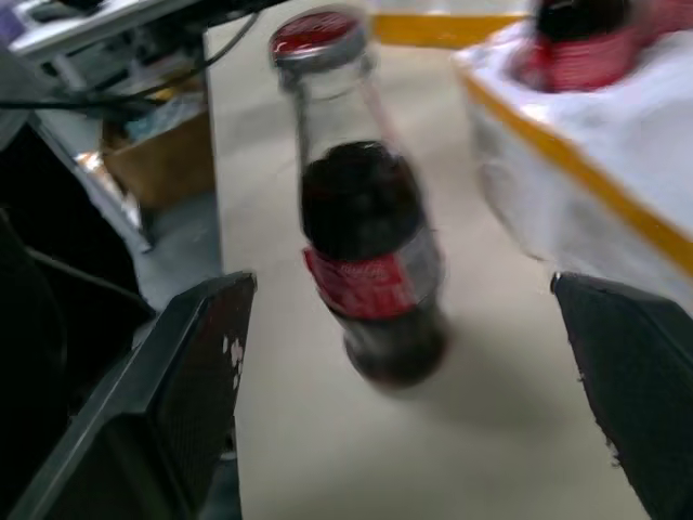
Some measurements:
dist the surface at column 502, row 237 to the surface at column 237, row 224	8.2 inches
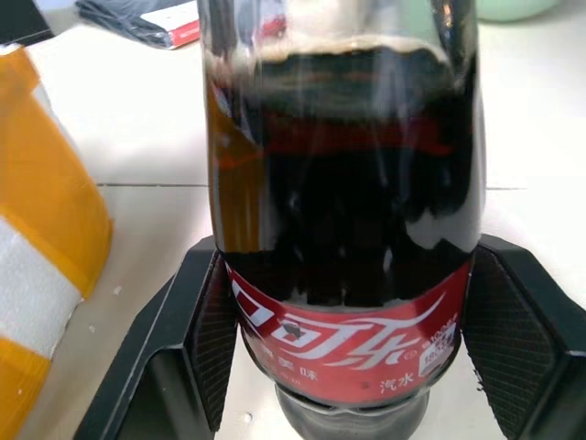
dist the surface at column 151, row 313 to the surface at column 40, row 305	4.7 inches
